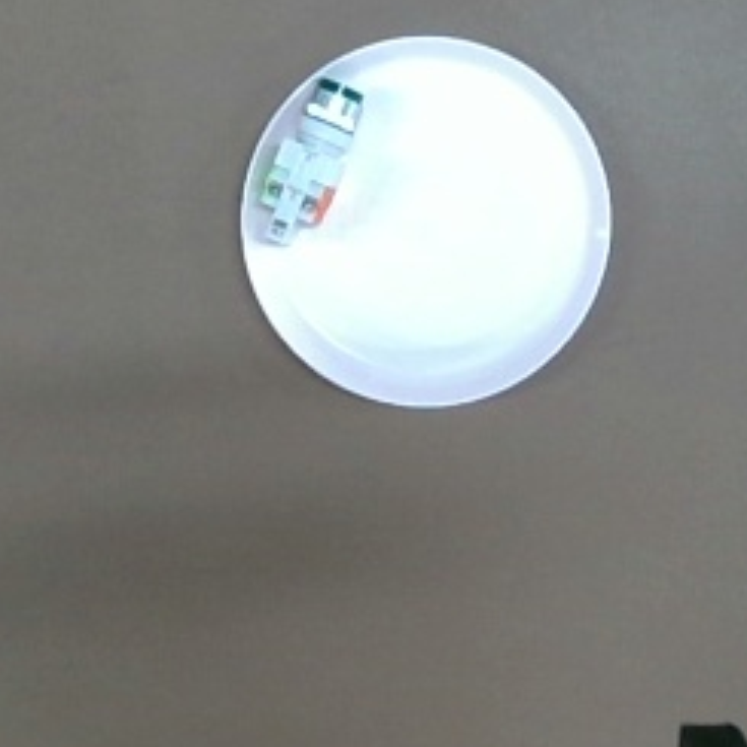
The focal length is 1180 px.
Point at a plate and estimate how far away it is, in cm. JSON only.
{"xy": [446, 278], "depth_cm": 60.7}
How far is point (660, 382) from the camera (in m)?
0.609
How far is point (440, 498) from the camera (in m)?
0.619
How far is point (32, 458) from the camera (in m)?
0.625
